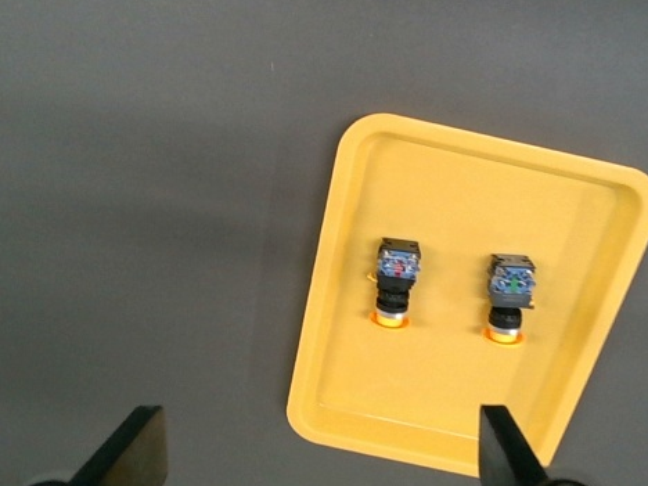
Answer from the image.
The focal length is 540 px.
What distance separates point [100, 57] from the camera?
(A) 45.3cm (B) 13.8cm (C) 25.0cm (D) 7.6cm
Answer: A
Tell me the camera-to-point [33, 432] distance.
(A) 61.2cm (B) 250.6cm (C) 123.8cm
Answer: A
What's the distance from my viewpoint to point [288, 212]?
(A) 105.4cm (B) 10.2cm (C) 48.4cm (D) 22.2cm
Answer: C
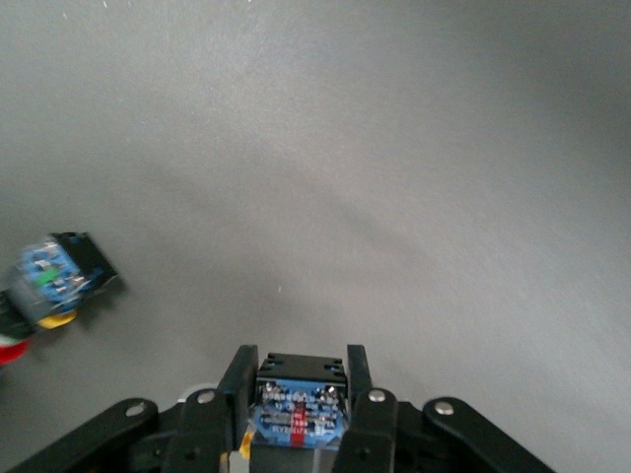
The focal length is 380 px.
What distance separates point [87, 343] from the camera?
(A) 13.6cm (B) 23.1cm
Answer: B
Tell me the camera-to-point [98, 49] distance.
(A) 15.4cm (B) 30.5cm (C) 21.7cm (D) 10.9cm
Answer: C
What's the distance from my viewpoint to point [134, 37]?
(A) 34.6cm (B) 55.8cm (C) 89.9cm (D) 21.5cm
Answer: D
